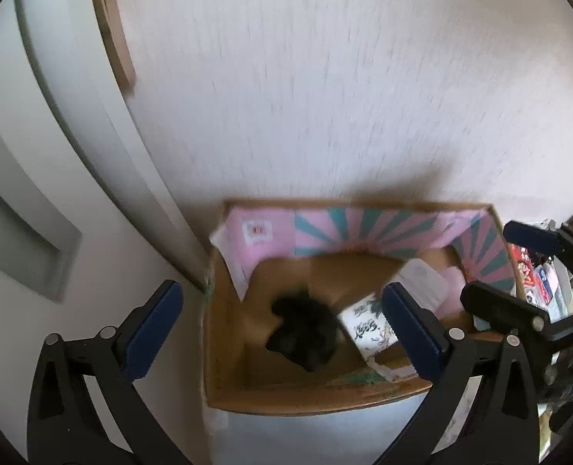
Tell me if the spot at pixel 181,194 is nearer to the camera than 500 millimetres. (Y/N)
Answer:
Y.
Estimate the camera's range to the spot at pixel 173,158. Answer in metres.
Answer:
0.190 metres.
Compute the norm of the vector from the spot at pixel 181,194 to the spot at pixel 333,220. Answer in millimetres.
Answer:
164 millimetres.
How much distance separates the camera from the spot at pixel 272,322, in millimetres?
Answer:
251 millimetres.
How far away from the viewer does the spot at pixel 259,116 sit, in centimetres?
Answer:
16.2 centimetres.
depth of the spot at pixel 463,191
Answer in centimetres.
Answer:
22.1 centimetres.
